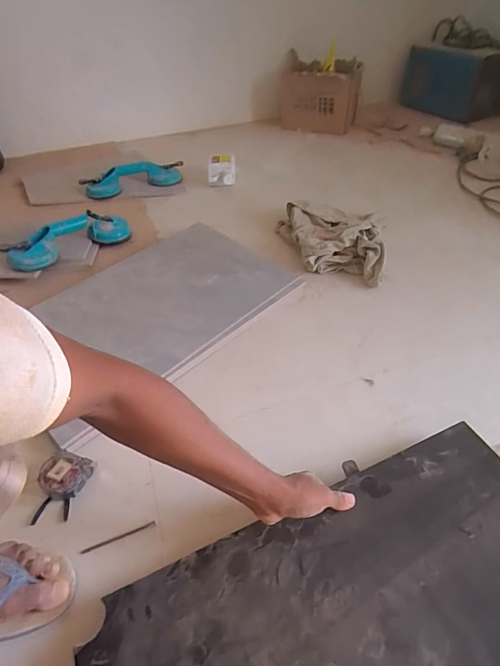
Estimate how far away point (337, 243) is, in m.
0.99
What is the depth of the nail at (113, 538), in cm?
56.7
